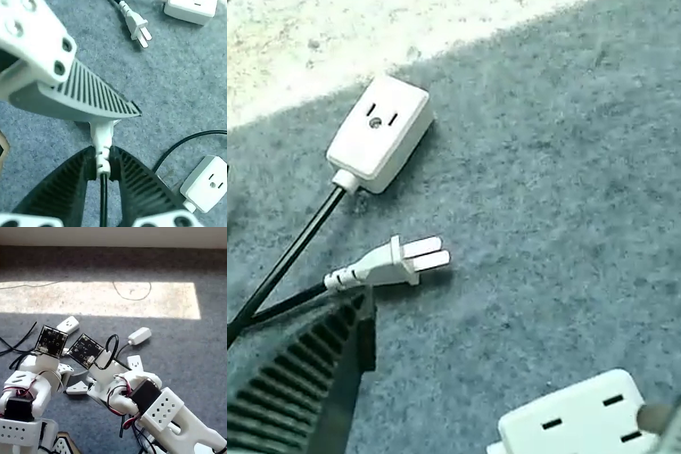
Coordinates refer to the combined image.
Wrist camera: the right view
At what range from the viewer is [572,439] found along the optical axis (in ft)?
0.594

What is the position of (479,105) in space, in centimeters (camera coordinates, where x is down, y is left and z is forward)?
(-5.8, -1.2, 24.8)

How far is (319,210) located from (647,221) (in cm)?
13.8

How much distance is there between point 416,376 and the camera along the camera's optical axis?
21.0 centimetres

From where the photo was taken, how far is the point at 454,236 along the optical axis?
228 mm

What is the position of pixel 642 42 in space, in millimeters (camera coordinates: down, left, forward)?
(-85, -86, 249)

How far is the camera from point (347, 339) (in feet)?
0.362

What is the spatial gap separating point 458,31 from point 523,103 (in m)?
0.054

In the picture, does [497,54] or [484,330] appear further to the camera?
[497,54]

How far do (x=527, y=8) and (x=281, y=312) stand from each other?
0.189 meters

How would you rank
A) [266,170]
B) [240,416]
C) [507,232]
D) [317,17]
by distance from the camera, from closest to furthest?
1. [240,416]
2. [507,232]
3. [266,170]
4. [317,17]

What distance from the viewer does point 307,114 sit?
0.258 m

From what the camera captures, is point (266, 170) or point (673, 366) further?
point (266, 170)

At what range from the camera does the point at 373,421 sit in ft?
0.673

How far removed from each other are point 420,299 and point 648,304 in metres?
0.090

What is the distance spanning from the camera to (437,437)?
7.92 inches

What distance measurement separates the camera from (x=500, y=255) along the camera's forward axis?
0.222 meters

